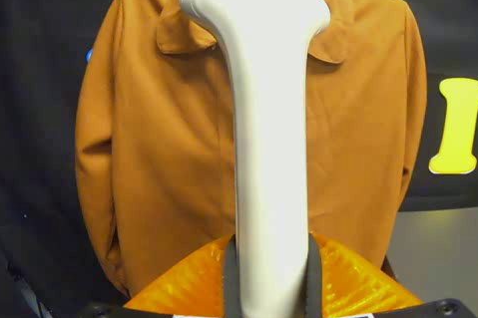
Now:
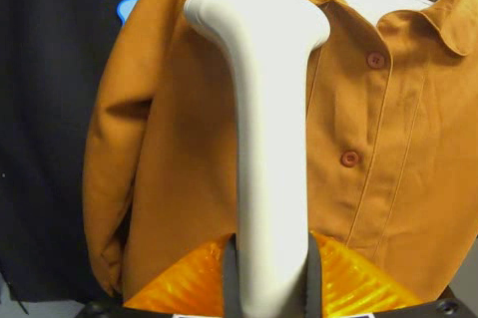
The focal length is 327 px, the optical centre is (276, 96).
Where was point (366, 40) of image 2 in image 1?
hidden
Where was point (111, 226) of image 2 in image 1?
[108, 234]
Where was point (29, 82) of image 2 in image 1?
[28, 131]
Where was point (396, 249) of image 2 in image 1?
[323, 226]
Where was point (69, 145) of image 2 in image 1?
[74, 179]
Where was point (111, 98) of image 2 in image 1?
[85, 140]
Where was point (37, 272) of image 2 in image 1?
[72, 298]
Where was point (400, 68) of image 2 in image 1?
hidden
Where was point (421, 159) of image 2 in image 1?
[320, 152]
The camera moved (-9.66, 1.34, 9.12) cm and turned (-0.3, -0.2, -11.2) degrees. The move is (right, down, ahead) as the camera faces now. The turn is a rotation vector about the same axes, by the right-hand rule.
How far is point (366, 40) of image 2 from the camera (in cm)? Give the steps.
In image 1: hidden, so can't triangulate
Depth ≈ 26.4 cm
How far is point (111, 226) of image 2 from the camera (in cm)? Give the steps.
In image 1: (108, 234)
Lens distortion: too large to triangulate
Depth ≈ 27.9 cm
